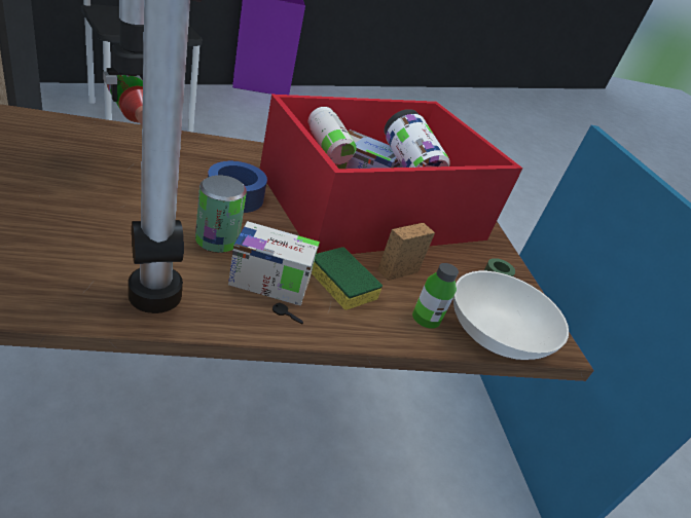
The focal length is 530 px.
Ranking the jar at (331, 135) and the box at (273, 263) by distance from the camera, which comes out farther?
The jar.
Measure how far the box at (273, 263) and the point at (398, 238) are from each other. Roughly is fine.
About 22 cm.
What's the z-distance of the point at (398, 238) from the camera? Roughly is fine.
About 88 cm.
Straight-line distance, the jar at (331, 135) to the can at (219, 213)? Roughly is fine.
About 29 cm.
